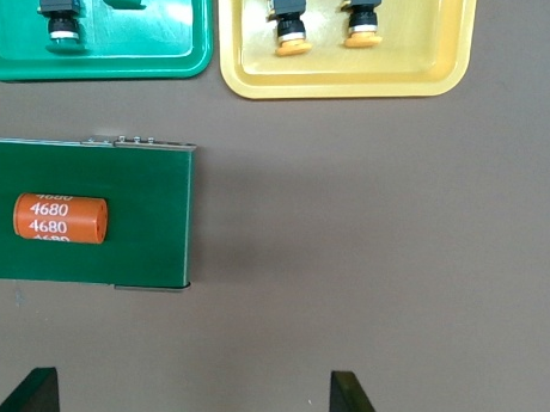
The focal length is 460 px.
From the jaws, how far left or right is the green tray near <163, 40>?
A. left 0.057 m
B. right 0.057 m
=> A
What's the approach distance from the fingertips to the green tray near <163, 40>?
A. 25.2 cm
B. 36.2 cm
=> B
